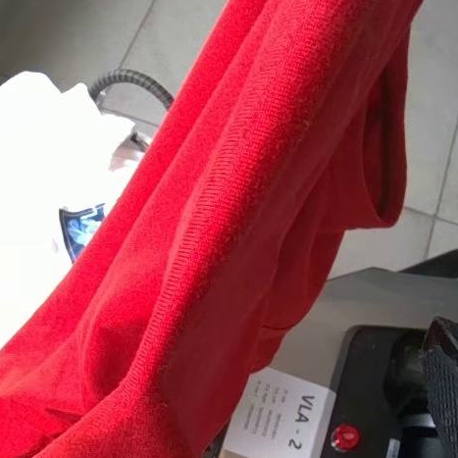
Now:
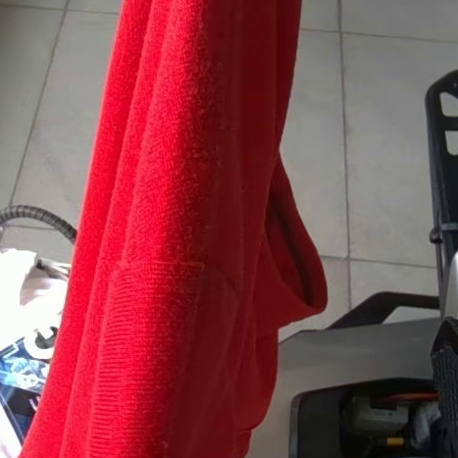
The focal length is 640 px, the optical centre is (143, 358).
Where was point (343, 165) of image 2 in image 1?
[456, 120]
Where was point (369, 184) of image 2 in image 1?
out of view
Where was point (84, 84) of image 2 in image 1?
out of view
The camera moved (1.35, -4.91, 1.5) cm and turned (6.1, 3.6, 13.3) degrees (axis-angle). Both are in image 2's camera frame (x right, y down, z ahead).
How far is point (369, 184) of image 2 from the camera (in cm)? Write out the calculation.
Same point in image 1: out of view, so can't triangulate
Estimated depth ≈ 116.6 cm
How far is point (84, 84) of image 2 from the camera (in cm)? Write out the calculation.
Same point in image 1: out of view, so can't triangulate
Estimated depth ≈ 129.8 cm
